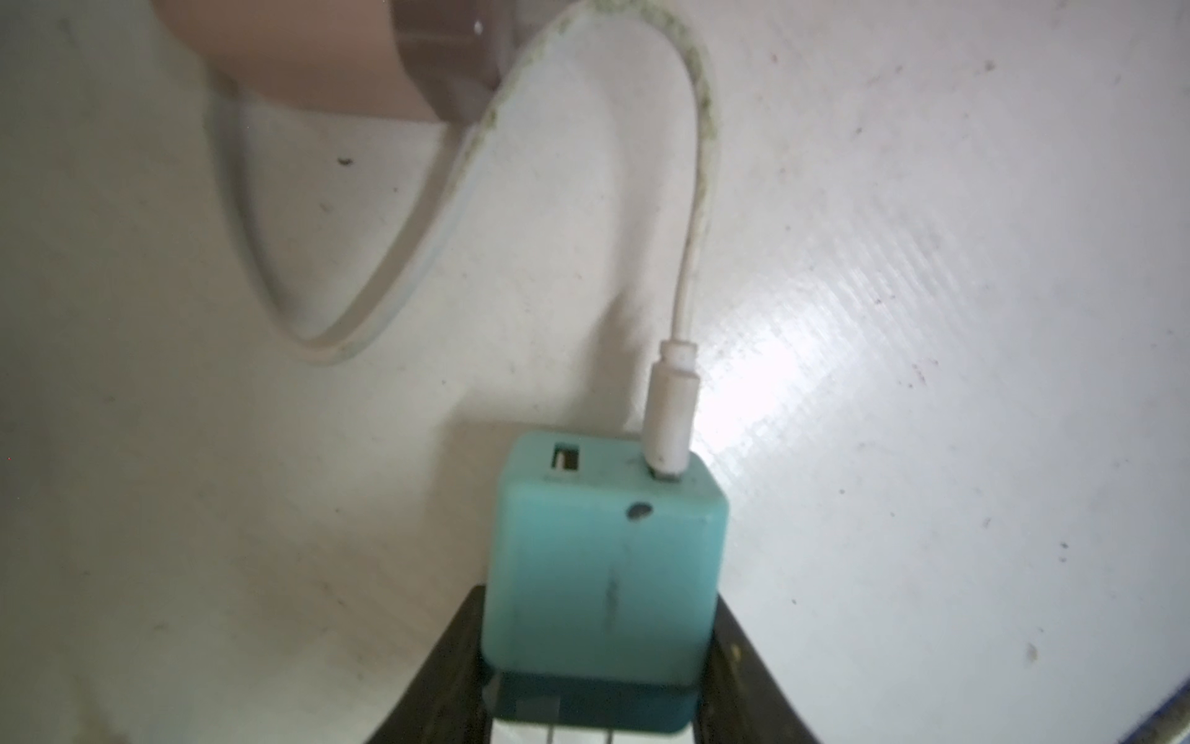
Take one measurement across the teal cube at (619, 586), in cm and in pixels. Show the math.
Physical span ≈ 4.1 cm
Opposite edges: (489, 570), (716, 599)
Span in the image = sqrt((716 - 489)^2 + (599 - 570)^2) = 229 px
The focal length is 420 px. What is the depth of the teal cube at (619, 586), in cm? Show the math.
Distance from the camera = focal length * physical span / span in the image = 420 * 4.1 / 229 = 7.5 cm
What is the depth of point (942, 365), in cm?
9.8
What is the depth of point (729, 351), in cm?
9.2
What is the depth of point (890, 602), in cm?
10.8
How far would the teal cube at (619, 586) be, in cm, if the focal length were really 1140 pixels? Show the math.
Distance from the camera = focal length * physical span / span in the image = 1140 * 4.1 / 229 = 20.4 cm
